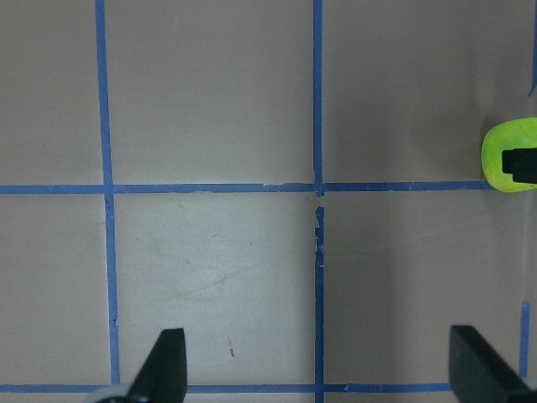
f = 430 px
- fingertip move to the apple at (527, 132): right by 22.8 centimetres / up by 7.4 centimetres / forward by 27.8 centimetres
